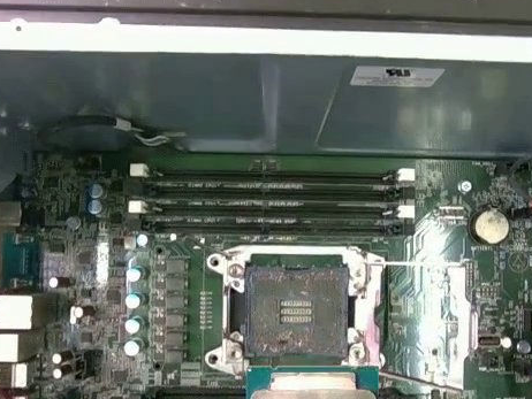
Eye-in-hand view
Suppose someone mistakenly exchanged the positions of the round silver coin battery at <488, 225> and the black square socket. Would the black square socket end up on the right or left of the round silver coin battery at <488, 225> from this camera's view?

right

Is the round silver coin battery at <488, 225> the wrong answer to 'which is more to the left in this image, the round silver coin battery at <488, 225> or the black square socket?'

yes

In a top-to-bottom list of what's in the photo, would the round silver coin battery at <488, 225> be placed ahead of the black square socket?

yes

In pixel coordinates with the origin at the top-left and y increasing downward, which has the larger y value: the black square socket or the round silver coin battery at <488, 225>?

the black square socket

